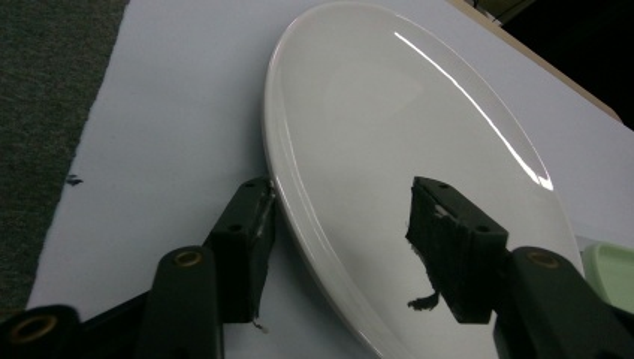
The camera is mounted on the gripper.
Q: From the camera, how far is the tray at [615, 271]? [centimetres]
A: Roughly 25.1 centimetres.
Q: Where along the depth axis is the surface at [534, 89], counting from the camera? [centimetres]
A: Roughly 34.5 centimetres.
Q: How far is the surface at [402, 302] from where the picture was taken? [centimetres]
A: Roughly 12.5 centimetres.
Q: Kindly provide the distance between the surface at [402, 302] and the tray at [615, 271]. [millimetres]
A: Roughly 238 millimetres.
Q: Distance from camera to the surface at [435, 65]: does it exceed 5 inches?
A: Yes.
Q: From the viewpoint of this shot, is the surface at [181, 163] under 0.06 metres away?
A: No.
